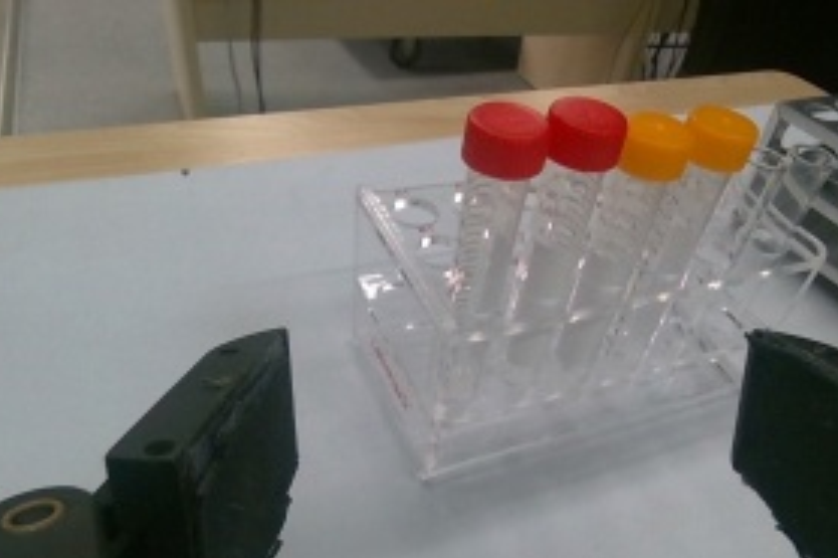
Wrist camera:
Prompt: Checking: how far is the red cap seen at (504, 140) from my camera right now?
(A) 29 inches
(B) 13 inches
(C) 6 inches
(D) 64 inches
Response: (C) 6 inches

Prompt: Is the red cap seen at (504, 140) more than 1.7 inches wide, edge to edge?
(A) Yes
(B) No
Response: (B) No

